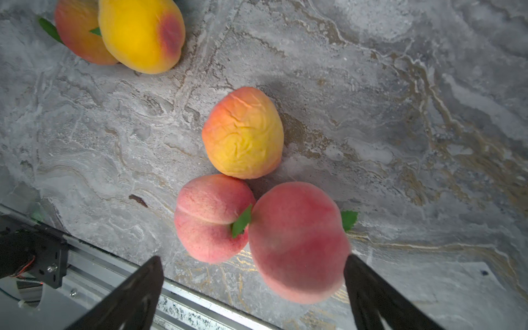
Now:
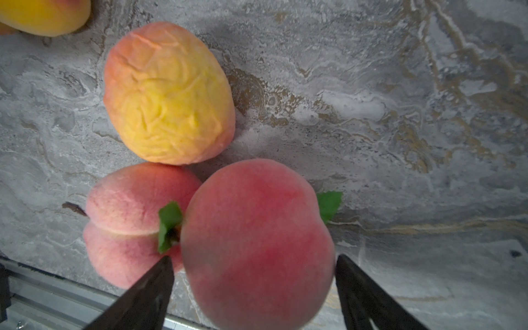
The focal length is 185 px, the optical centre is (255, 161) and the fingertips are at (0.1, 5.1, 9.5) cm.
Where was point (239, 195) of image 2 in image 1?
[296, 204]
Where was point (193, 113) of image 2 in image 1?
[265, 148]
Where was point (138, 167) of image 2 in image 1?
[218, 177]
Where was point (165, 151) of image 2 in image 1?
[241, 170]
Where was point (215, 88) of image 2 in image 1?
[278, 133]
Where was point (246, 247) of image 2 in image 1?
[301, 236]
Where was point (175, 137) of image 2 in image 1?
[251, 162]
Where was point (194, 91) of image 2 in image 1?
[268, 135]
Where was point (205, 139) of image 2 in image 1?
[267, 164]
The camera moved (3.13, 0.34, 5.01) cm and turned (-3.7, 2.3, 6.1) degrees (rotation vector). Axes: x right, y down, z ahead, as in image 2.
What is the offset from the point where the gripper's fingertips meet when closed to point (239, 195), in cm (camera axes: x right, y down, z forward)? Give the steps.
Same point in image 1: (296, 204)
Lens distortion: small
Corrected for the turn = (296, 204) rotated by (3.7, -2.3, -6.1) degrees = (291, 187)
Shift in x = 291 - 239 = 52 px
Pixels from centre = 291 - 255 = 36 px
Depth = (focal length * move right - pixels from centre * move ahead) / shift = (185 * 3.13 - 36 * 5.01) / 52 = (579.05 - 180.36) / 52 = 398.69 / 52 = 7.7 cm
Right of the camera = (x - centre x) * depth / focal length = (239 - 255) * 7.7 / 185 = -0.7 cm
Down from the camera = (y - centre y) * depth / focal length = (195 - 161) * 7.7 / 185 = 1.4 cm
From the fingertips = (right, down, depth) - fingertips = (-0.7, 1.4, 7.7) - (0.1, 5.1, 9.5) = (-0.8, -3.7, -1.8) cm
Would closing now pinch that exact spot? no
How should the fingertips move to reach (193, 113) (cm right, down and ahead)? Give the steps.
Same point in image 1: (265, 148)
Lens distortion: small
Corrected for the turn = (265, 148) rotated by (3.7, -2.3, -6.1) degrees = (256, 135)
Shift in x = 256 - 193 = 63 px
Pixels from centre = 256 - 255 = 1 px
Depth = (focal length * move right - pixels from centre * move ahead) / shift = (185 * 3.13 - 1 * 5.01) / 63 = (579.05 - 5.01) / 63 = 574.04 / 63 = 9.1 cm
Right of the camera: about -3.1 cm
Down from the camera: about -2.2 cm
From the fingertips = (right, down, depth) - fingertips = (-3.1, -2.2, 9.1) - (0.1, 5.1, 9.5) = (-3.2, -7.3, -0.4) cm
Would closing now pinch that exact spot? no
